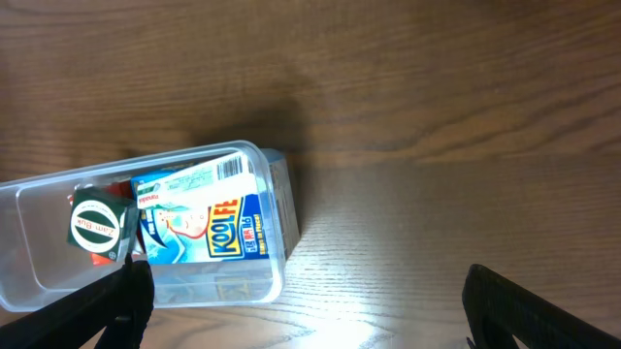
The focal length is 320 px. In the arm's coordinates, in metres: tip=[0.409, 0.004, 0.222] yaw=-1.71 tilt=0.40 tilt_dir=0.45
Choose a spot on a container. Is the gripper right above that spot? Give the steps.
Container: pixel (46, 267)
Where the gripper would land: (361, 185)
Offset right in the picture ≈ -0.352 m
Offset up in the picture ≈ -0.102 m
Picture right, in the arm's axes = (cos(yaw), sin(yaw)) = (cos(-1.71), sin(-1.71)) = (-0.139, -0.990)
Picture up, in the arm's axes = (-sin(yaw), cos(yaw)) = (0.990, -0.139)
Move = offset right · picture right + offset up · picture up = -0.352 · (-0.139, -0.990) + (-0.102) · (0.990, -0.139) = (-0.052, 0.363) m
Target = tip + move = (0.409, 0.004) + (-0.052, 0.363) = (0.357, 0.367) m
Length of the move = √((-0.052)² + 0.363²) = 0.367 m
Lined up (within 0.02 m)? 0.367 ≥ 0.02, so no
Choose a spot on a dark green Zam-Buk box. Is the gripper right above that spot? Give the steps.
Dark green Zam-Buk box: pixel (104, 212)
Where the gripper would land: (361, 185)
Offset right in the picture ≈ -0.254 m
Offset up in the picture ≈ -0.030 m
Picture right, in the arm's axes = (cos(yaw), sin(yaw)) = (cos(-1.71), sin(-1.71)) = (-0.139, -0.990)
Picture up, in the arm's axes = (-sin(yaw), cos(yaw)) = (0.990, -0.139)
Move = offset right · picture right + offset up · picture up = -0.254 · (-0.139, -0.990) + (-0.030) · (0.990, -0.139) = (0.006, 0.256) m
Target = tip + move = (0.409, 0.004) + (0.006, 0.256) = (0.415, 0.260) m
Length of the move = √(0.006² + 0.256²) = 0.256 m
Lined up (within 0.02 m)? 0.256 ≥ 0.02, so no
